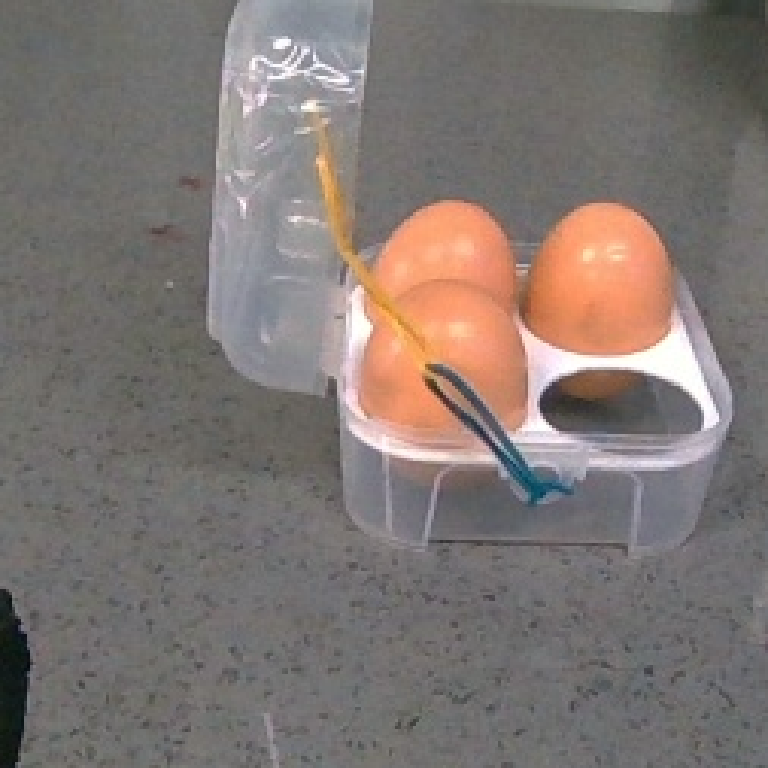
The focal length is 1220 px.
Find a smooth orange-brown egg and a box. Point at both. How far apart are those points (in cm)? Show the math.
Smooth orange-brown egg: at (599, 280), depth ≈ 32.2 cm
Box: at (632, 456), depth ≈ 28.8 cm
Offset in the image plane ≈ 4.5 cm
Depth offset = 32.2 − 28.8 = 3.4 cm
Straight-line distance = √(offset in the image plane² + depth offset²) = √(4.5² + 3.4²) = 5.6 cm
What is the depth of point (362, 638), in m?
0.278
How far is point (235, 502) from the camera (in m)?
0.317
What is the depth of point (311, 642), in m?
0.276
